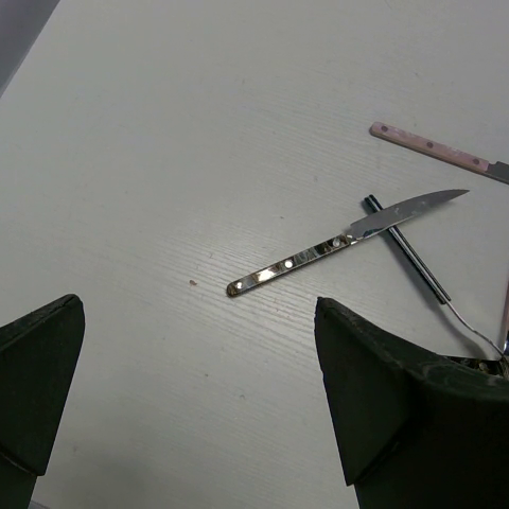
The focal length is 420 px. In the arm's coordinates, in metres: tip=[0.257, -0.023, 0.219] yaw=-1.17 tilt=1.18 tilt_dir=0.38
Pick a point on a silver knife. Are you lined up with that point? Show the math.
Silver knife: at (413, 207)
Going straight down, the gripper lands at: (194, 350)
Error right in the image: about 0.199 m
Error up in the image: about 0.128 m
Image right, in the arm's axes = (cos(yaw), sin(yaw)) = (cos(-1.17), sin(-1.17)) = (0.390, -0.921)
Image up, in the arm's axes = (-sin(yaw), cos(yaw)) = (0.921, 0.390)
Move = error right * image right + error up * image up = 0.199 * (0.390, -0.921) + 0.128 * (0.921, 0.390) = (0.195, -0.133) m
New position = tip + move = (0.257, -0.023) + (0.195, -0.133) = (0.452, -0.156) m
Distance to move = sqrt(0.195^2 + (-0.133)^2) = 0.236 m
Lined up (within 0.02 m)? 0.236 >= 0.02, so no
